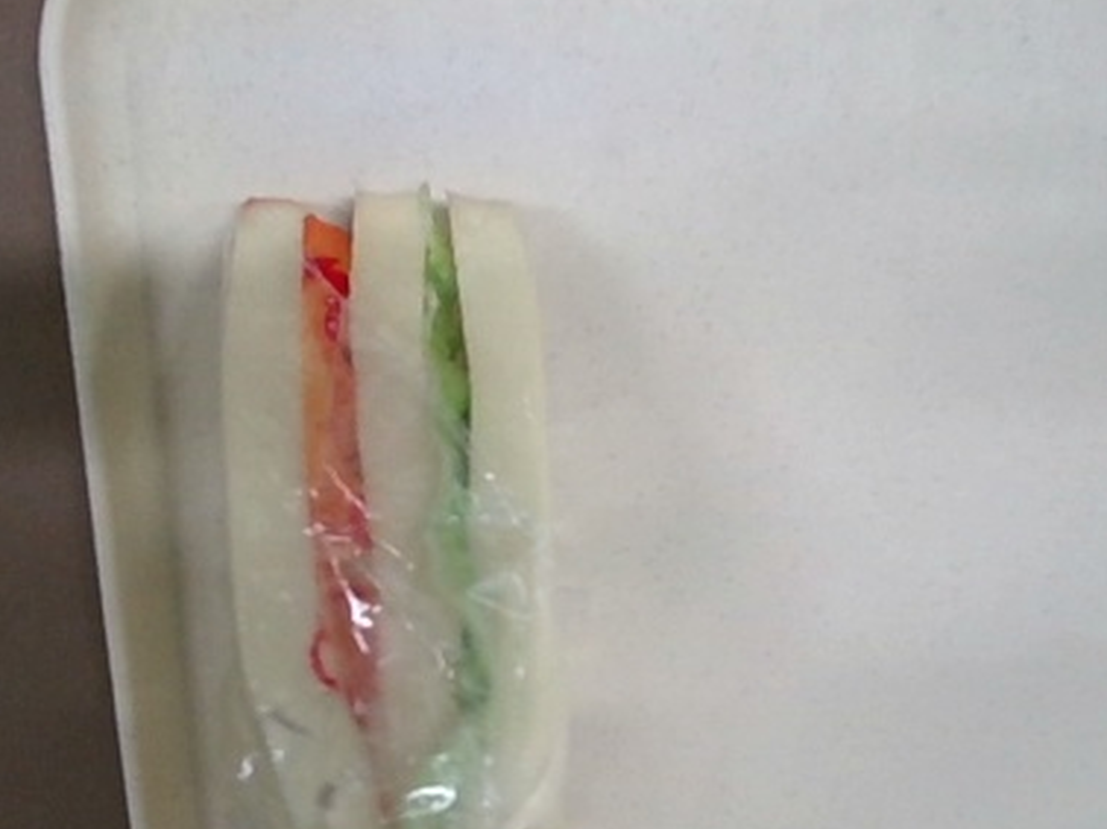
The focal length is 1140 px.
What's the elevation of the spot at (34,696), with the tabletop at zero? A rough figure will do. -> around 0.00 m
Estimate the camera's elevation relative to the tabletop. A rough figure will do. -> around 0.21 m
